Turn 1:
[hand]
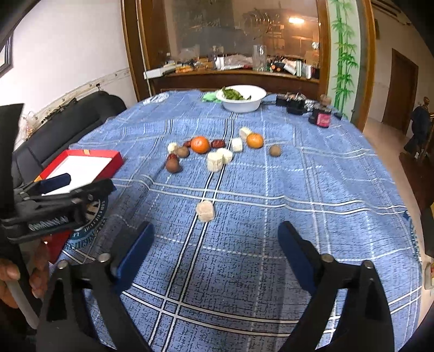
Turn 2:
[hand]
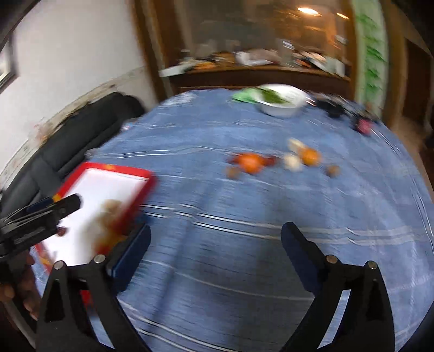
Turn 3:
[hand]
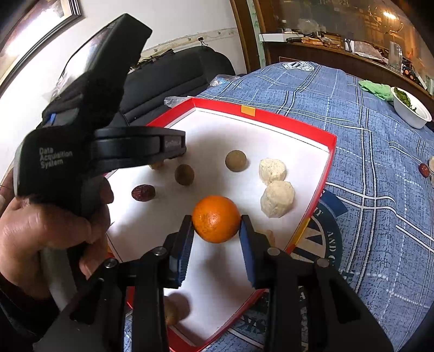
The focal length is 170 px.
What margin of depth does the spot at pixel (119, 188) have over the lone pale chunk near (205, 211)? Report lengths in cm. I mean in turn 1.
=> approximately 6.2 centimeters
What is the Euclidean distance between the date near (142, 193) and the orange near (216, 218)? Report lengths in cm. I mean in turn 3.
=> approximately 10.1 centimeters
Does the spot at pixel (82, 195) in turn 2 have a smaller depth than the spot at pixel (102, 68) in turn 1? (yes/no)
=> yes
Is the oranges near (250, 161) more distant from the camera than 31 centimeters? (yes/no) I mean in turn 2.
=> no
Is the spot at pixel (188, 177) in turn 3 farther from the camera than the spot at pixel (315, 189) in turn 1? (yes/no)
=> no
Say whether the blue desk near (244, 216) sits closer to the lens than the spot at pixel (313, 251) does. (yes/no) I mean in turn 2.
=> no
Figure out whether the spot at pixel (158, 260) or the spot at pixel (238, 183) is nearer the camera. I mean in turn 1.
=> the spot at pixel (158, 260)
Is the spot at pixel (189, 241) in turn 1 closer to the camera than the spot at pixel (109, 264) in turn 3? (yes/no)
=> no
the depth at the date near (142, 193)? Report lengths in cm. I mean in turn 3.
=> approximately 16.4 centimeters
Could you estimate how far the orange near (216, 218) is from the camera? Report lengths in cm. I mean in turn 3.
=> approximately 9.9 centimeters
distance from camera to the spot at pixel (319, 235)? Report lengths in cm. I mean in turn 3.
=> approximately 11.6 centimeters
